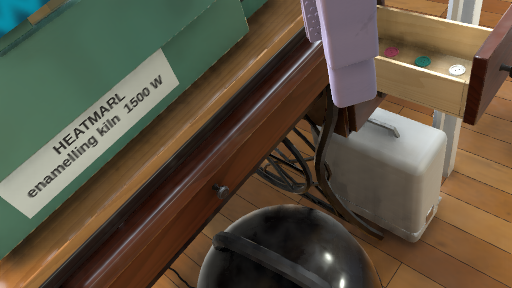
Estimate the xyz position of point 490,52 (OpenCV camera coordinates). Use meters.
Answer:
(0.283, -0.110, 0.502)

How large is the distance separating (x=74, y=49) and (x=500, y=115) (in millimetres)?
1337

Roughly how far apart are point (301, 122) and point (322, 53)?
94.8 cm

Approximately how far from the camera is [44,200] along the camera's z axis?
393 mm

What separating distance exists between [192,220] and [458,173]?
38.17 inches

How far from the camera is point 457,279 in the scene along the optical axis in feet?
3.400

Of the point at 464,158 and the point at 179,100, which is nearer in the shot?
the point at 179,100

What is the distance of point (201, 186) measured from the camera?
47.3cm

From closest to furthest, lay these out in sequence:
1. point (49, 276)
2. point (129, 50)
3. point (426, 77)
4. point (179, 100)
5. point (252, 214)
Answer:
point (129, 50) → point (49, 276) → point (179, 100) → point (426, 77) → point (252, 214)

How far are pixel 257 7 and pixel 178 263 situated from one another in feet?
3.070

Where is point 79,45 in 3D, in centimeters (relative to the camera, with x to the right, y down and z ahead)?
(-13.8, -7.7, 32.5)

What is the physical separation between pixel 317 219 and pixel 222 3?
1.331 ft

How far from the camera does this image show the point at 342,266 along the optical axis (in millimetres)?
644

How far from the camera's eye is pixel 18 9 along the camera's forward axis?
0.264 metres

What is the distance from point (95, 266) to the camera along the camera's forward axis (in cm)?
41.7

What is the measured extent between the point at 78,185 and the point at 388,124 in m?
0.704

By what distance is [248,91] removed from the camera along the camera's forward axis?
1.674 ft

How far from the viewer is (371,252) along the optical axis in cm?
113.5

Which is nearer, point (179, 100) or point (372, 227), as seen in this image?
point (179, 100)

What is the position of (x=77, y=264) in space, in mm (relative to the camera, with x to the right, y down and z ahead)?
(-178, 120, 414)

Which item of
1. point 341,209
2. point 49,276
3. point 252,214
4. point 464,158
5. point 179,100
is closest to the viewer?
point 49,276

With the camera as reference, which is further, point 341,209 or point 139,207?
point 341,209

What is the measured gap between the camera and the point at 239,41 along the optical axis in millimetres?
531
